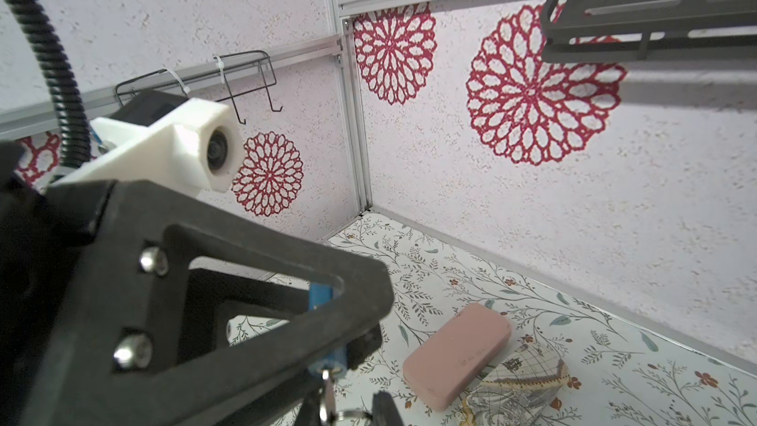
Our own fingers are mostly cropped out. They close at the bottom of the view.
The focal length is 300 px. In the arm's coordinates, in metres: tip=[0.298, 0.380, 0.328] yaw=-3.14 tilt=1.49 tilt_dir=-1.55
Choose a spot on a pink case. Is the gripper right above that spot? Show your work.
Pink case: at (444, 364)
Where the gripper would land: (346, 409)
Error right in the image ≈ 0.082 m
Error up in the image ≈ 0.203 m
Image right, in the arm's axes = (cos(yaw), sin(yaw)) = (cos(-3.14), sin(-3.14)) = (-1.000, -0.002)
Image up, in the arm's axes = (-sin(yaw), cos(yaw)) = (0.002, -1.000)
Move = error right · image right + error up · image up = 0.082 · (-1.000, -0.002) + 0.203 · (0.002, -1.000) = (-0.082, -0.203) m
Target = tip + move = (0.298, 0.380) + (-0.082, -0.203) = (0.216, 0.177) m
Distance to move = √((-0.082)² + (-0.203)²) = 0.219 m
Lined up (within 0.02 m)? 0.219 ≥ 0.02, so no
